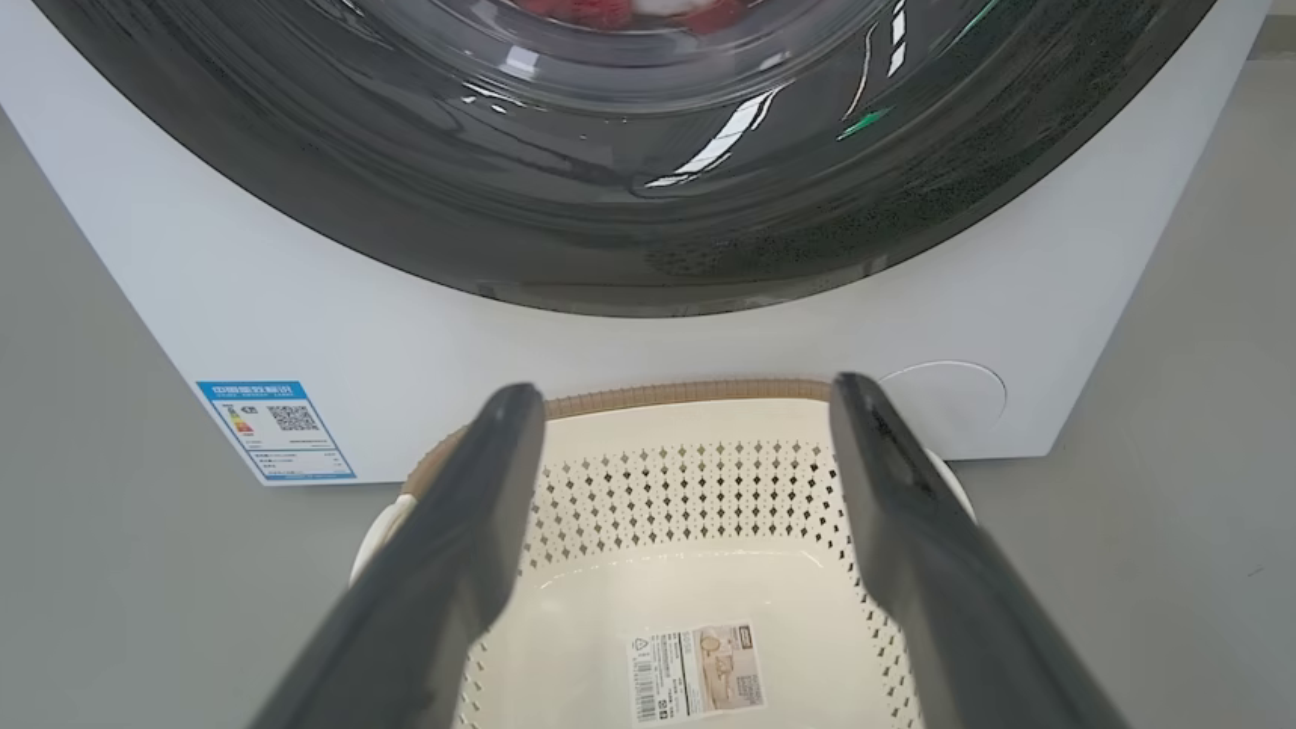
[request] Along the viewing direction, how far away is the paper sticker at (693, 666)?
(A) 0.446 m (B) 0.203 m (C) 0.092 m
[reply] (A) 0.446 m
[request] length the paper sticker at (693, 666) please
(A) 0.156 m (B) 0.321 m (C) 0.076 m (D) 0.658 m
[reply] (C) 0.076 m
